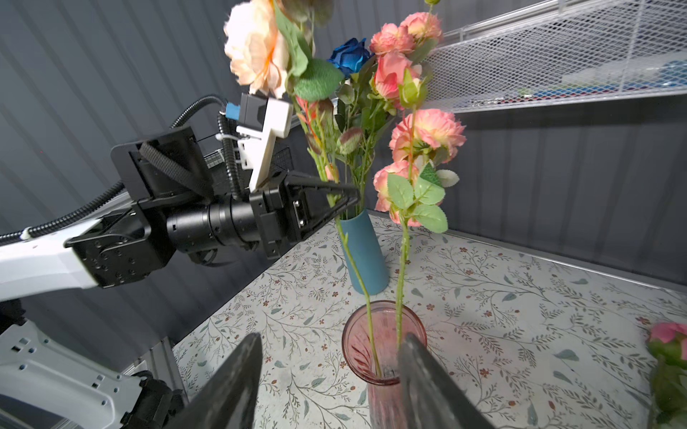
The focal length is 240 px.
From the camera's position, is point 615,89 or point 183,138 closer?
point 183,138

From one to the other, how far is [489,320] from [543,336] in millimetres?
81

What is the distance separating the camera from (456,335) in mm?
470

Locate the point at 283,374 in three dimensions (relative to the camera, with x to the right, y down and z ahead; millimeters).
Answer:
(-99, 327, 508)

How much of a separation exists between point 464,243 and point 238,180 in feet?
2.04

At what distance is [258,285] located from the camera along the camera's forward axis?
2.498ft

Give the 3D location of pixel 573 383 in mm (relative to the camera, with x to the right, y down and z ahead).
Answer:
(368, 247, 364)

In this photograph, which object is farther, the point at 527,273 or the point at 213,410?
the point at 527,273

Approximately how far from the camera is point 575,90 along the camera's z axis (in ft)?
1.12

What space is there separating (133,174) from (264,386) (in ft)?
1.54

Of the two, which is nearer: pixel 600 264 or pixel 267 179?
pixel 267 179

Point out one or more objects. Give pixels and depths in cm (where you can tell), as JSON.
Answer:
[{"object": "pink rose", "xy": [428, 130], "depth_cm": 24.4}, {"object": "blue vase", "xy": [364, 252], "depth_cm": 54.1}, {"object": "pink glass vase", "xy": [386, 369]}, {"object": "cream flower", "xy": [252, 48], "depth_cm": 19.4}]

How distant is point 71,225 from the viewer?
273 millimetres

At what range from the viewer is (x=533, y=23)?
0.39 meters

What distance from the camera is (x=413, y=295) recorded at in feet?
1.86

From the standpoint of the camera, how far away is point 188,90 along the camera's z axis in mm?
636

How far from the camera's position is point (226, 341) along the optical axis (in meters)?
0.62

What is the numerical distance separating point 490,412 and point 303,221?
0.40 m
